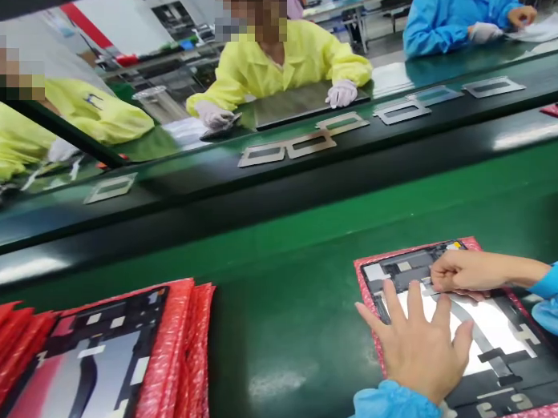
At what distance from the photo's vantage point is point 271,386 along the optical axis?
0.294 metres

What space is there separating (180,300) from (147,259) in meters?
0.295

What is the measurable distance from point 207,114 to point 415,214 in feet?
2.789

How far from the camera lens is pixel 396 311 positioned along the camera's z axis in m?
0.253

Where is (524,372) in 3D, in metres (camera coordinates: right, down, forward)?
(0.240, 0.219, 0.168)

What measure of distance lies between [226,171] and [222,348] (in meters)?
0.746

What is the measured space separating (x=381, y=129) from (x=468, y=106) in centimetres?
25.0

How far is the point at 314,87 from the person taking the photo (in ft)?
3.716

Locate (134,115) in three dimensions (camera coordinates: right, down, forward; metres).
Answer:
(-0.501, -0.457, 1.248)

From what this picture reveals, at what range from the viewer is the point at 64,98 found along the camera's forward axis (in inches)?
49.65

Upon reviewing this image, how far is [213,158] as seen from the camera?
995 millimetres

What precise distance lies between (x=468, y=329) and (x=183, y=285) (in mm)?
386

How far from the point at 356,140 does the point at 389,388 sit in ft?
2.207

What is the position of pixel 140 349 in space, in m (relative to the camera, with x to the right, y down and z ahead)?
(-0.151, 0.215, 0.331)

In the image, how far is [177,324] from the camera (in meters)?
0.348

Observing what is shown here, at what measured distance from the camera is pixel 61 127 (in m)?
0.973

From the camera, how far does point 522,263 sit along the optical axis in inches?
7.23

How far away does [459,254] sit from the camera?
235 mm
